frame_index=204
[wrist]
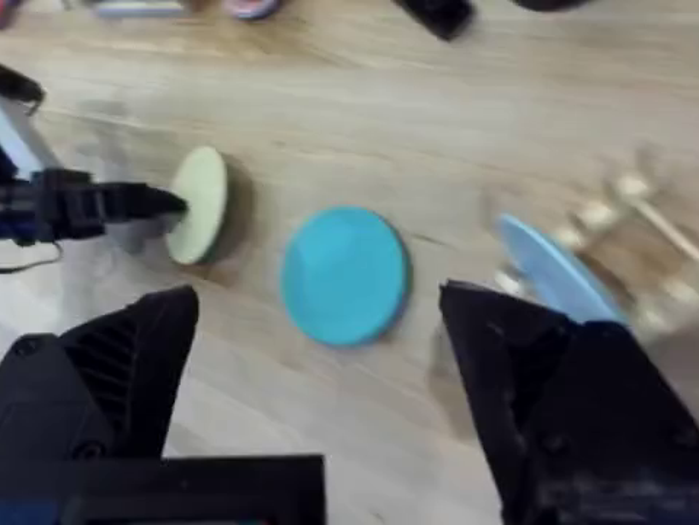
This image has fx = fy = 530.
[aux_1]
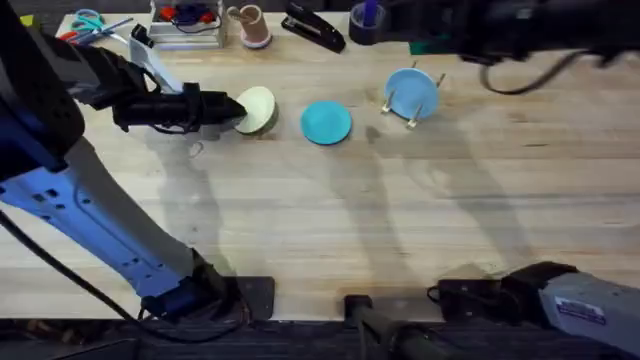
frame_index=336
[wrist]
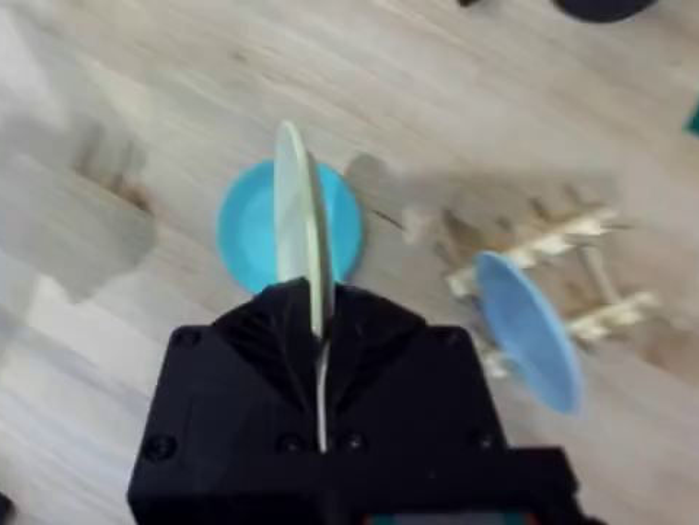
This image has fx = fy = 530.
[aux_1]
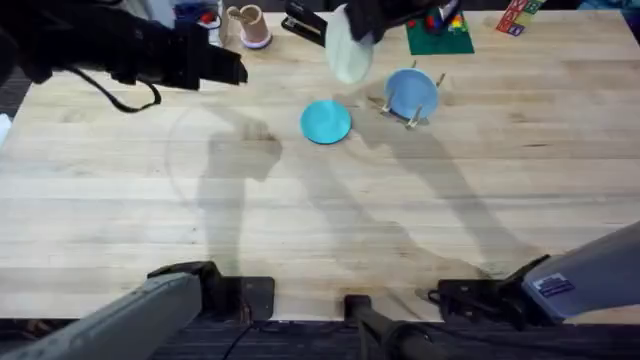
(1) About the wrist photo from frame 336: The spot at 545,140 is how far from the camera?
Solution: That's 40.4 centimetres.
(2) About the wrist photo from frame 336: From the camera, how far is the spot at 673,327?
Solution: Maybe 41.2 centimetres.
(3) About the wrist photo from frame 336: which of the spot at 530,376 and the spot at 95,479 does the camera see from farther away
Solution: The spot at 95,479 sits farther back.
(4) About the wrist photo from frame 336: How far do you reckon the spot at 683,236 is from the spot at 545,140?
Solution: They're about 12.2 centimetres apart.
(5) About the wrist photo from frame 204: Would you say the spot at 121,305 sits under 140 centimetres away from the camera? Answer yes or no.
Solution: yes
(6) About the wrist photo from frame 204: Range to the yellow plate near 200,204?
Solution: I'd estimate 50.7 centimetres.
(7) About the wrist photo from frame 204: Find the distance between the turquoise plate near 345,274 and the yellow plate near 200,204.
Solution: Just about 16.8 centimetres.
